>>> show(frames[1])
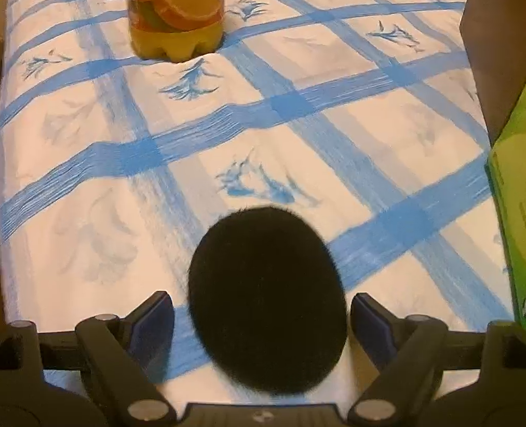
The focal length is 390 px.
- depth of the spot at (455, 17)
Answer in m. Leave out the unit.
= 0.406
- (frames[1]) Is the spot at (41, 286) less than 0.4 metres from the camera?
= Yes.
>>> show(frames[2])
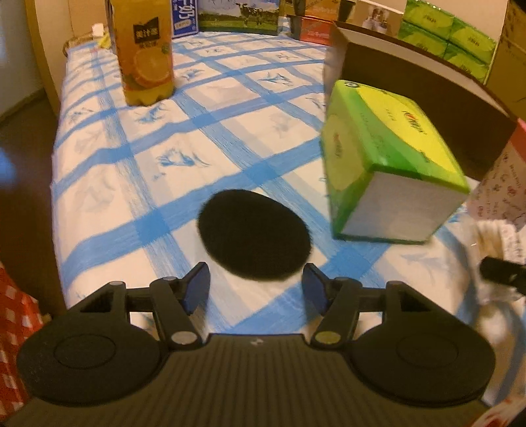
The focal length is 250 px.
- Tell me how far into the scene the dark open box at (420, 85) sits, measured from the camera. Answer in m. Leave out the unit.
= 0.196
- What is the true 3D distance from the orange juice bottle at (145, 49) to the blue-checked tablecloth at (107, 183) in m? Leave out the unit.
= 0.194
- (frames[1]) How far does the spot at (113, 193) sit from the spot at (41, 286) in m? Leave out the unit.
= 0.065
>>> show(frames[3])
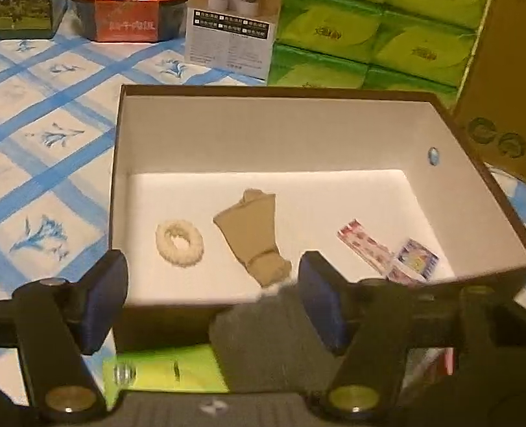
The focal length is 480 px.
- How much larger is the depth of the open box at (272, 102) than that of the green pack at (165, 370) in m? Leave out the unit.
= 0.187
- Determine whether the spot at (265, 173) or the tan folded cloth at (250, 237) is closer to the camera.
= tan folded cloth at (250, 237)
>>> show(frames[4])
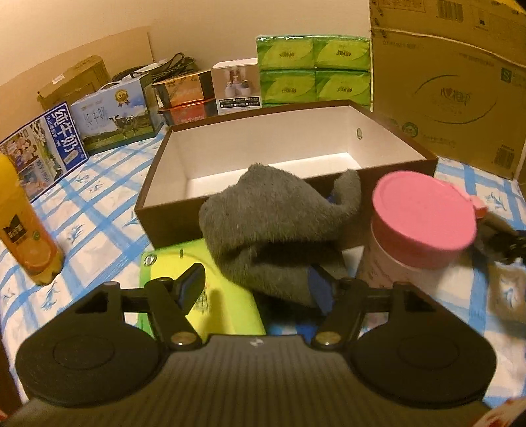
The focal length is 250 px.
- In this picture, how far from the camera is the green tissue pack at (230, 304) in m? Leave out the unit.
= 0.173
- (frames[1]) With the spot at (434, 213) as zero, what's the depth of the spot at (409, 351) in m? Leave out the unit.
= -0.124
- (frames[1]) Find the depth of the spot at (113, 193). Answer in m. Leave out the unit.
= 0.202
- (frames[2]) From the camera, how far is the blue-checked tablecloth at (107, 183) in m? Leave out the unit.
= 0.210
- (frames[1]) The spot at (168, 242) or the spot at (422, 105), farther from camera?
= spot at (422, 105)
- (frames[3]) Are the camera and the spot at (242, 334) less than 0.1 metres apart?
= No.
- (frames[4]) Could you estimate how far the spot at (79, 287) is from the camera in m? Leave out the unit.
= 0.281
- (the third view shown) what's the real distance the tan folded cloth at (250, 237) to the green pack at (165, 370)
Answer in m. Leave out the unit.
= 0.197
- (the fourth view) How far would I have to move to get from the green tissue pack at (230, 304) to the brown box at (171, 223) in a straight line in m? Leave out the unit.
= 0.099
